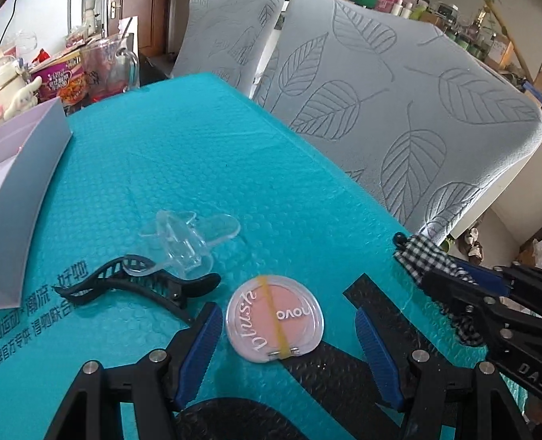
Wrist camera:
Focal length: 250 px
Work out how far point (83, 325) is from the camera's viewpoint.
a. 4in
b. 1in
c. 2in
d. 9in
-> a.
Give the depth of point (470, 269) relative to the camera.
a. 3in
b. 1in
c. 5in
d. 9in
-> c.
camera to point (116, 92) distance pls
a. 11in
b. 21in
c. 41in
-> a.
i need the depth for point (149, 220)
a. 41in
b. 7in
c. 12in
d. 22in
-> b.
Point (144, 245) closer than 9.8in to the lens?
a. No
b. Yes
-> b.
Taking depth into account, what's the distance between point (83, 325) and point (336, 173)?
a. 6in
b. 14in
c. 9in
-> c.
